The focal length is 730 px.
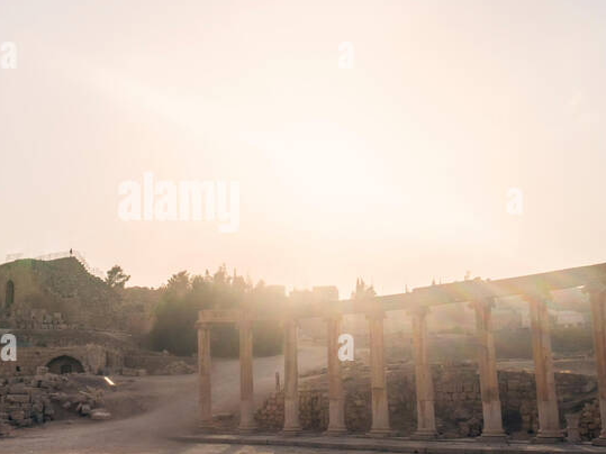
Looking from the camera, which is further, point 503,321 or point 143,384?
point 503,321

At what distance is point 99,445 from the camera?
739 inches

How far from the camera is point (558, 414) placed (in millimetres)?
19669

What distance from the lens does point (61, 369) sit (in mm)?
36212

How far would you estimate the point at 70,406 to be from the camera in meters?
25.2

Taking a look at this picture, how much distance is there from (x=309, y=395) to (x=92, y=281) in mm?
31630

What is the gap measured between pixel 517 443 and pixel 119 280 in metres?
52.6

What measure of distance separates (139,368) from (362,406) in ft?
69.8

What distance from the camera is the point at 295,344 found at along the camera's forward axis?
74.9 feet

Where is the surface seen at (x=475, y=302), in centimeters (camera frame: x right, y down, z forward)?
(420, 196, 1923)

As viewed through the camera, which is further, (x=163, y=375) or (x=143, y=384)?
(x=163, y=375)

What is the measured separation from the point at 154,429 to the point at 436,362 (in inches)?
397

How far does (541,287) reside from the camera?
17970mm

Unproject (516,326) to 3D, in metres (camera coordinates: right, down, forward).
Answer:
(12.41, 6.06, 46.01)

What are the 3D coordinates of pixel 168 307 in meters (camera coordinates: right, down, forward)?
(-9.59, 5.73, 50.13)

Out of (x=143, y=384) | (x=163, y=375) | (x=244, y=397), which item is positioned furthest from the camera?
(x=163, y=375)

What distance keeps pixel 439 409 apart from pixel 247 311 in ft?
21.4

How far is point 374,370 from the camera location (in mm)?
20412

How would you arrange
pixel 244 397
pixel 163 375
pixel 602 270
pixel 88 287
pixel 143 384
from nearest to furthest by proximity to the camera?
1. pixel 602 270
2. pixel 244 397
3. pixel 143 384
4. pixel 163 375
5. pixel 88 287

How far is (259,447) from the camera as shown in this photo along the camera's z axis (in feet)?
62.7

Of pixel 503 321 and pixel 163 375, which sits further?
pixel 503 321

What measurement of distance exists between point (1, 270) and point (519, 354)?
35.9 metres

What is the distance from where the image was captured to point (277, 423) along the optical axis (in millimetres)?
23617
